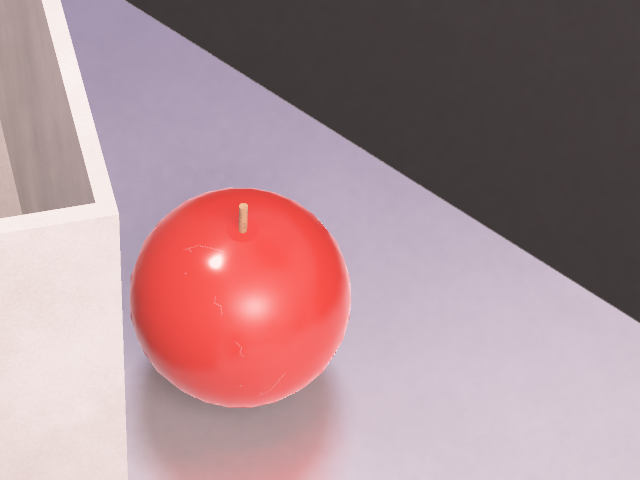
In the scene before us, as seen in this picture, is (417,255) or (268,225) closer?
(268,225)

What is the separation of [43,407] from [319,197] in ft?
0.685

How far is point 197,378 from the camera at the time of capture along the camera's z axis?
599mm

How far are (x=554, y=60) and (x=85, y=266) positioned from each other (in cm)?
66.3

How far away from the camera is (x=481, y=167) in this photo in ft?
3.893

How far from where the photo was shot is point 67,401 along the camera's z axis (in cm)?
49.7

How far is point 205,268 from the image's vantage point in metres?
0.590

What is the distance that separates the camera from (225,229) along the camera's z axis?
1.956 feet

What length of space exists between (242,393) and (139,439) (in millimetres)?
40

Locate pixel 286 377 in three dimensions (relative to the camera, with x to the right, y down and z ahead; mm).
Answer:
(-10, 39, 600)

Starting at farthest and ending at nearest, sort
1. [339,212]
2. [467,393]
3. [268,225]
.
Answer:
[339,212], [467,393], [268,225]

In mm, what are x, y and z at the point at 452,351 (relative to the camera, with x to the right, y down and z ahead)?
(41, 35, 648)

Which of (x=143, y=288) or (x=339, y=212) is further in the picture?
(x=339, y=212)

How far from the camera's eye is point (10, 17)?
590 mm

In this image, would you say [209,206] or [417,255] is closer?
[209,206]

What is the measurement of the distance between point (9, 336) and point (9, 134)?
205mm

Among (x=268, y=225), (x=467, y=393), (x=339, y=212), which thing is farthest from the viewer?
(x=339, y=212)

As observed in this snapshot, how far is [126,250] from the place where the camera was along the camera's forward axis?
0.668 metres

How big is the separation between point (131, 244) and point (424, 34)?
50.8 centimetres

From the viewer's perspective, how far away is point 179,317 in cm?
59.1

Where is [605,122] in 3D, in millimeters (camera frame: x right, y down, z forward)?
(150, -62, 1096)

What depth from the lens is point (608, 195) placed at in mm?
1128

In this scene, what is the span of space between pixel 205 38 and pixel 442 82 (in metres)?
0.192
